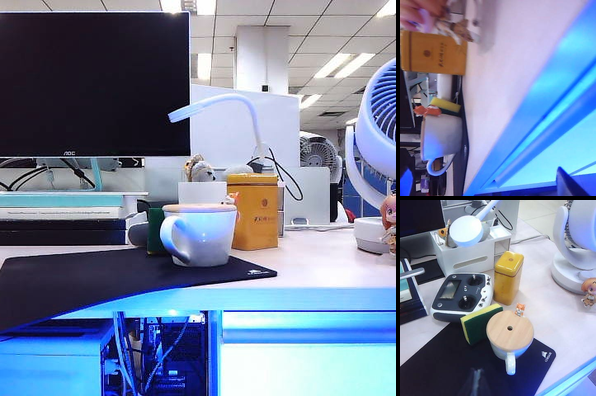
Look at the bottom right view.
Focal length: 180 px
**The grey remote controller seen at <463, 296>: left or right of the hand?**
left

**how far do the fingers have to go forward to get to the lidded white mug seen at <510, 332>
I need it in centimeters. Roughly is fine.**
25 centimeters

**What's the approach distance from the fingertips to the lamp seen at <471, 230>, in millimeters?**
319 millimeters

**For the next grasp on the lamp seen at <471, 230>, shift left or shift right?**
left

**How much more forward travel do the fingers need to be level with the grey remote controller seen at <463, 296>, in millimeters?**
381 millimeters

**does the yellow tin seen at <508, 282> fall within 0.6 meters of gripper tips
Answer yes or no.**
yes

